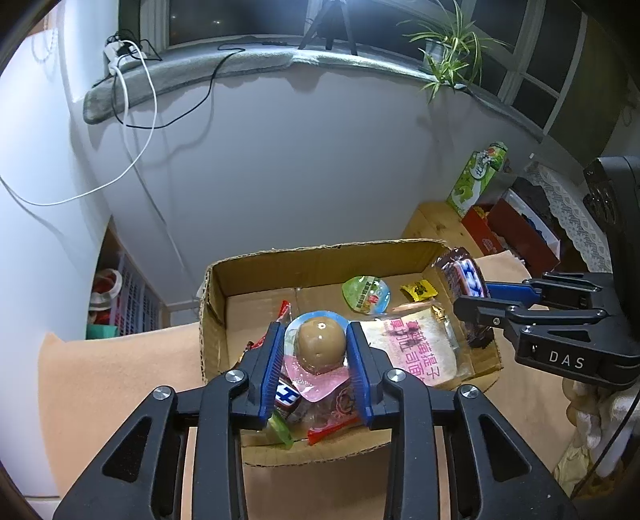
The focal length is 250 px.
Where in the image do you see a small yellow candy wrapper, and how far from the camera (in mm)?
(418, 290), 265 mm

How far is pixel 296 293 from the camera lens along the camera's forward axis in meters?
0.258

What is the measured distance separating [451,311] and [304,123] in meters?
0.457

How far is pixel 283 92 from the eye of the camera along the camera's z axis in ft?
1.291

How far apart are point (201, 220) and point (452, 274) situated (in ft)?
1.988

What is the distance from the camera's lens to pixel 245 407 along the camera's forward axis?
6.6 cm

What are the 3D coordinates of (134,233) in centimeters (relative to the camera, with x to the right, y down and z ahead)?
(-49.6, -8.9, 53.7)

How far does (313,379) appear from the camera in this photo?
4.61 inches

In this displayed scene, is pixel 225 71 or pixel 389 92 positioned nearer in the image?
pixel 225 71

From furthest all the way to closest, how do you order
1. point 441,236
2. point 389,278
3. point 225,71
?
point 441,236
point 225,71
point 389,278

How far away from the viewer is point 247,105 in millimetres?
396

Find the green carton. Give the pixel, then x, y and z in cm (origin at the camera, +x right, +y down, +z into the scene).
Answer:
[476,176], at (55.5, -30.7, 67.5)

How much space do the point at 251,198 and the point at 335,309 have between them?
0.442 meters

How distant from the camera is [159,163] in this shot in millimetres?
422

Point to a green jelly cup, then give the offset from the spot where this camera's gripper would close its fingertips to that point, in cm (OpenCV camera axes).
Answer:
[366,294], offset (5.2, -0.5, 11.6)

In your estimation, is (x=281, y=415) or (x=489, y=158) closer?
(x=281, y=415)

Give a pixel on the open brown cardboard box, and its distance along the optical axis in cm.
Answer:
(320, 260), 23.6 cm

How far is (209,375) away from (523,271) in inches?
19.68

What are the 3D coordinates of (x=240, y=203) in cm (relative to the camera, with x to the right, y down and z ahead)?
(-19.2, -16.0, 59.3)

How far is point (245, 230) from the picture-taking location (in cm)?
67.9

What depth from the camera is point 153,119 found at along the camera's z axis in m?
0.337

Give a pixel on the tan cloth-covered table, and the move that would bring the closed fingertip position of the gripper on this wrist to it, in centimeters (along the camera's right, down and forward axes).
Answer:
(120, 380), offset (-20.2, 8.4, 4.3)
